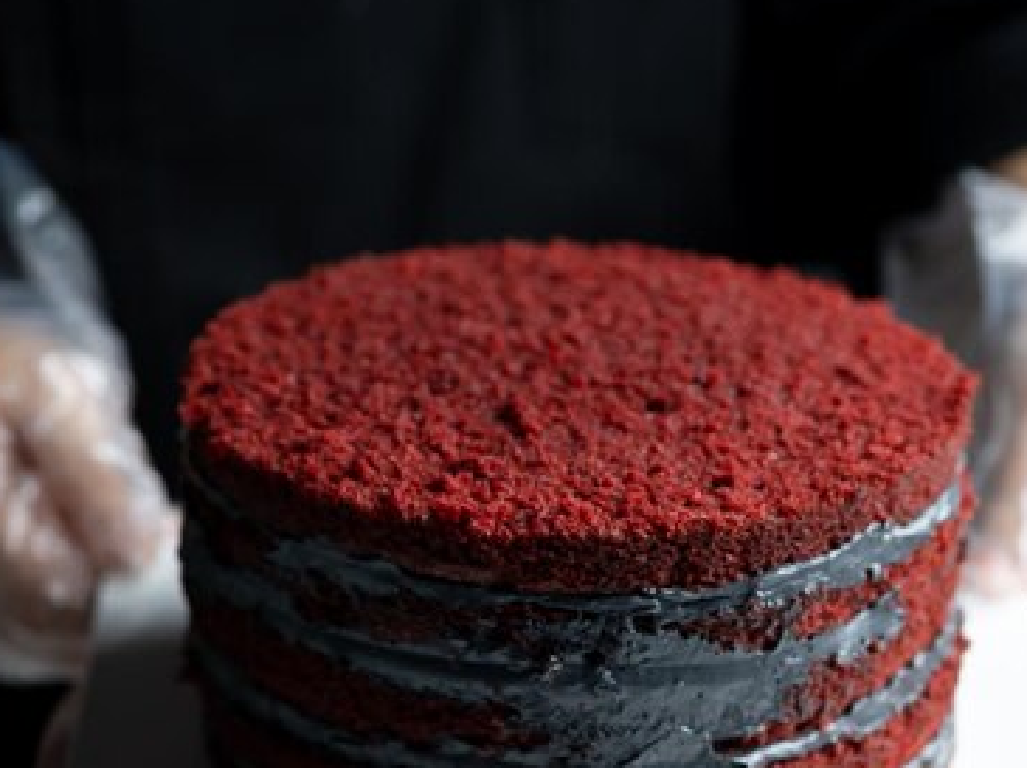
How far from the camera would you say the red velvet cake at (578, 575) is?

32.4 inches.

